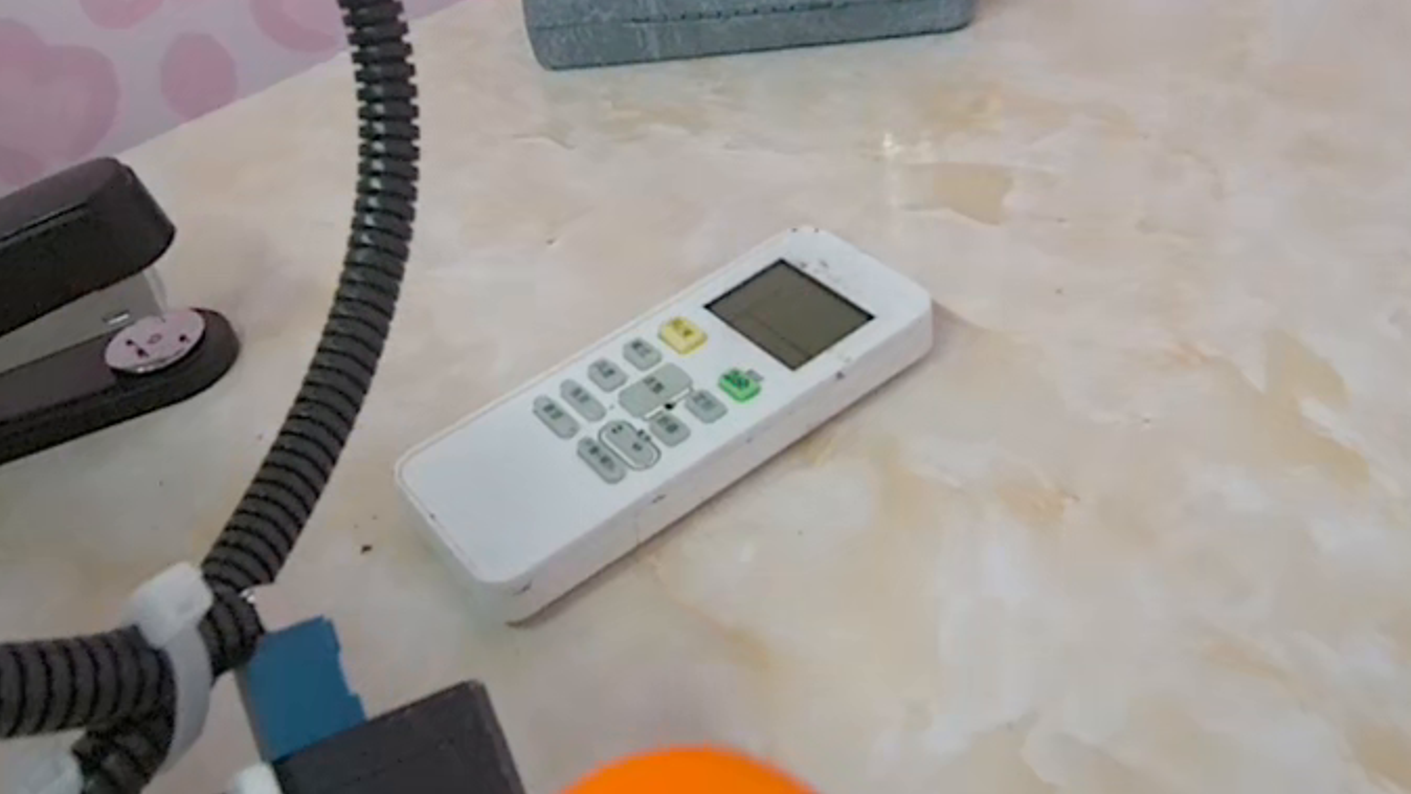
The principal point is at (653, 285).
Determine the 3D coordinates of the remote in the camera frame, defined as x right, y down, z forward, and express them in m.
[-0.005, 0.025, 0.327]

